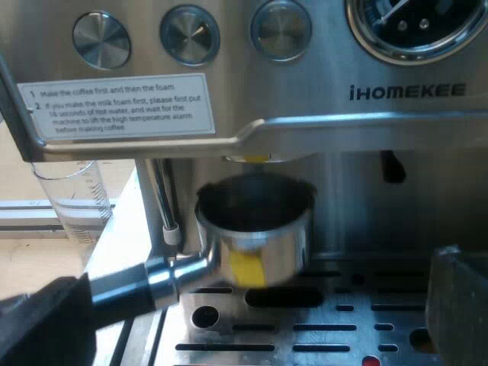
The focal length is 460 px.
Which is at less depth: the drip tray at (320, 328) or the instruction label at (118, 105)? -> The instruction label
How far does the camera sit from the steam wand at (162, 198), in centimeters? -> 34 centimeters
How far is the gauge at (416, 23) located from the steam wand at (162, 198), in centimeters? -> 23 centimeters
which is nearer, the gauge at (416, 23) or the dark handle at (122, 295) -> The gauge
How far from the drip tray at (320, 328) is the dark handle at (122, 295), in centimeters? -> 15 centimeters
